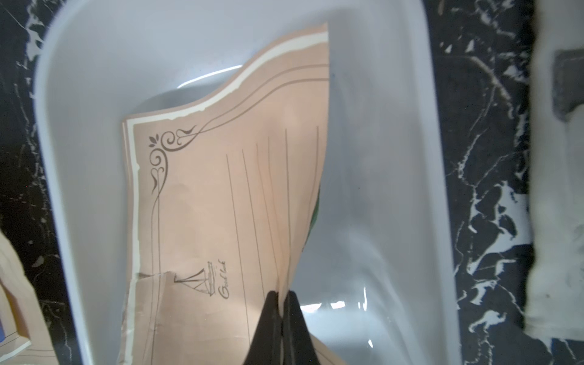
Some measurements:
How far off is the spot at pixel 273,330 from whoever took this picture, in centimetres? About 6.9 cm.
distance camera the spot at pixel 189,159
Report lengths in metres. I'd estimate 0.128 m.
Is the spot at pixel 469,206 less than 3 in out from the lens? no
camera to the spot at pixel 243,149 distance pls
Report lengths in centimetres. The depth is 11.8 cm.
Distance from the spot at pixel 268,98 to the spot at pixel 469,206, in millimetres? About 142 mm.
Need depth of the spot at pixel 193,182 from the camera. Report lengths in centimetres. I'd say 12.8 cm.
